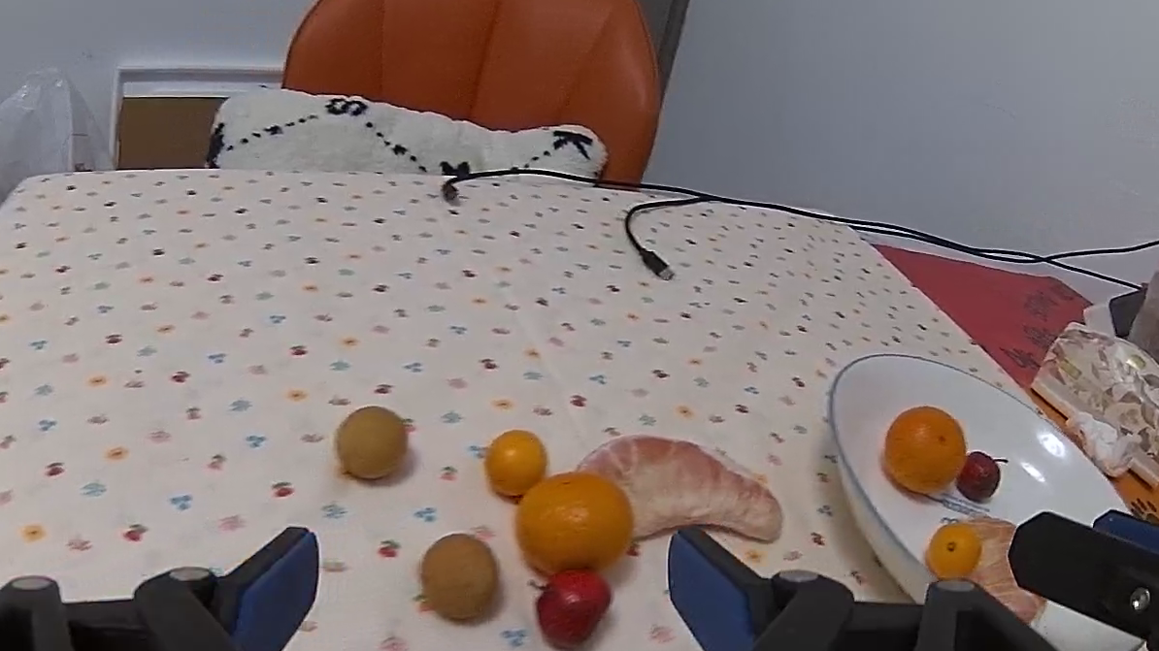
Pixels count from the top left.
> Which direction would be a mistaken instruction for sliding from the peeled pomelo segment near <674, 480> over to the small brownish-green fruit near <371, 437> in this image, left or right?
(A) right (B) left
(A)
> Starting at the small brownish-green fruit near <371, 437> and applying the offset to the dark red fruit near <577, 599> twice, on which side of the dark red fruit near <577, 599> do you land, left or right?
(A) right (B) left
(A)
> Is the white plate near <1045, 471> most distant from the left or right edge of the photo?
(A) left (B) right
(A)
